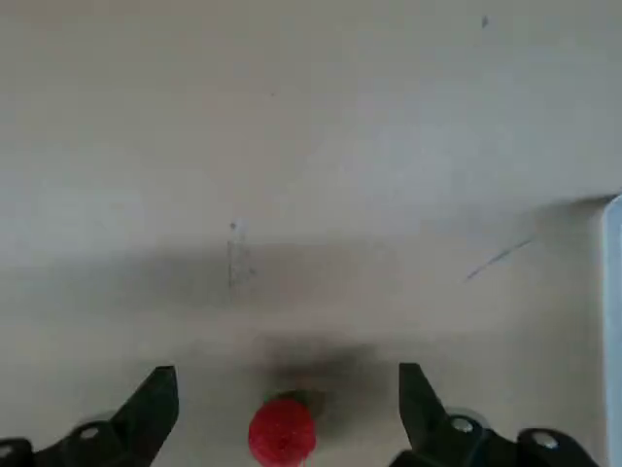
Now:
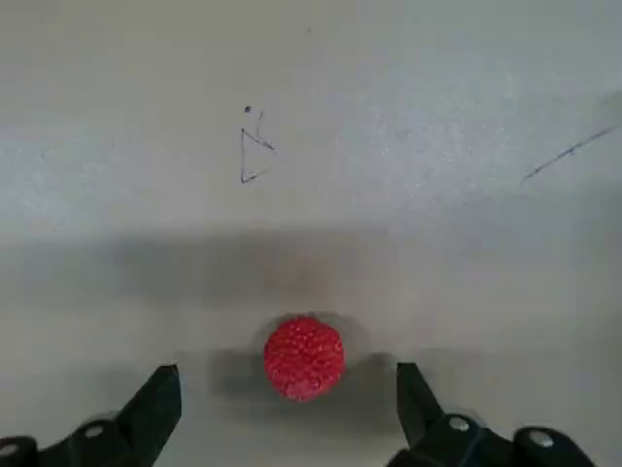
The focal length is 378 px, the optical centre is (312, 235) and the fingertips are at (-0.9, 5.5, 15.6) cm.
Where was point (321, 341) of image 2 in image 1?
[295, 427]
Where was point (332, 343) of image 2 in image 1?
[305, 428]
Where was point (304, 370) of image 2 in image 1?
[281, 452]
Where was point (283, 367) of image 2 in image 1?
[263, 450]
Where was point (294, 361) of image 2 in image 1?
[273, 445]
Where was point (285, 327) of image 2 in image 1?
[265, 413]
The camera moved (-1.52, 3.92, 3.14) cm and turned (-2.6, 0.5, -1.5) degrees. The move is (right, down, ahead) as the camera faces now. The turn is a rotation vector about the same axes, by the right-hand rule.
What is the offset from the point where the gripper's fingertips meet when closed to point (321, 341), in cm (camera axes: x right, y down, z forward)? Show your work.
In image 1: (295, 427)
Lens distortion: small
Without the rotation = (295, 427) rotated by (2.6, -0.5, 1.5) degrees = (287, 405)
Parallax in y = 405 - 341 = 64 px
Pixels from centre = 405 - 235 = 170 px
Depth = (focal length · move down - pixels from centre · move ahead) / parallax = (378 · 3.92 - 170 · 3.14) / 64 = (1481.76 - 533.8) / 64 = 947.96 / 64 = 14.8 cm
Right of the camera = (x - centre x) · depth / focal length = (321 - 312) · 14.8 / 378 = 0.4 cm
Down from the camera = (y - centre y) · depth / focal length = (341 - 235) · 14.8 / 378 = 4.2 cm
Offset = (right, down, depth) - fingertips = (0.4, 4.2, 14.8) - (-0.9, 5.5, 15.6) = (1.3, -1.3, -0.8) cm
Would the fingertips close on that exact spot? maybe
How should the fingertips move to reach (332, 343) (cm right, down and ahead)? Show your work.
In image 1: (305, 428)
Lens distortion: small
Without the rotation = (305, 428) rotated by (2.6, -0.5, 1.5) degrees = (297, 407)
Parallax in y = 407 - 343 = 64 px
Pixels from centre = 407 - 235 = 172 px
Depth = (focal length · move down - pixels from centre · move ahead) / parallax = (378 · 3.92 - 172 · 3.14) / 64 = (1481.76 - 540.08) / 64 = 941.68 / 64 = 14.7 cm
Right of the camera = (x - centre x) · depth / focal length = (332 - 312) · 14.7 / 378 = 0.8 cm
Down from the camera = (y - centre y) · depth / focal length = (343 - 235) · 14.7 / 378 = 4.2 cm
Offset = (right, down, depth) - fingertips = (0.8, 4.2, 14.7) - (-0.9, 5.5, 15.6) = (1.7, -1.3, -0.9) cm
Would the fingertips close on that exact spot? maybe
